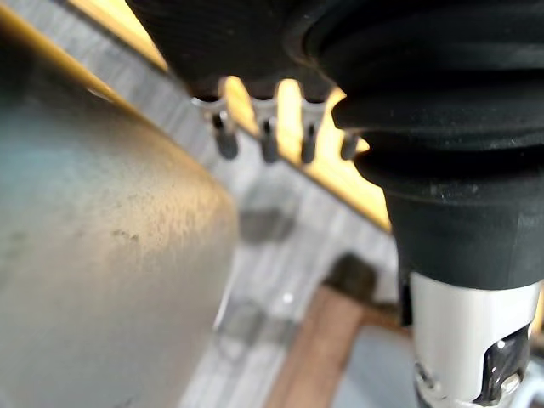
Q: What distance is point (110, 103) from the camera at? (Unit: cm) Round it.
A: About 9cm.
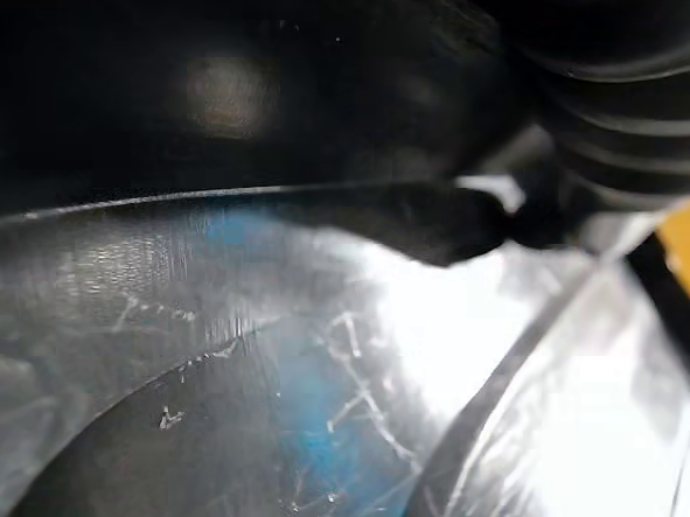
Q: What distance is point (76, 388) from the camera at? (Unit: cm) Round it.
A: About 7cm.
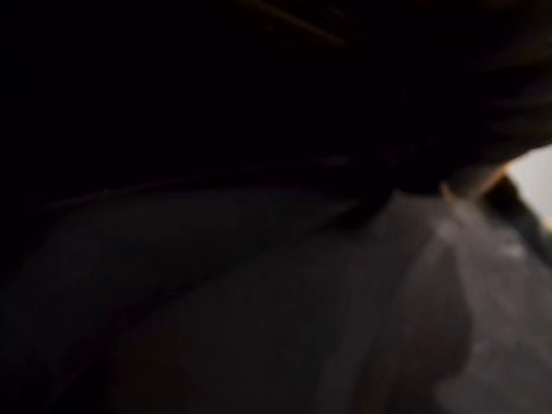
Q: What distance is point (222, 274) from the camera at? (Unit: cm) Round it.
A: About 7cm.
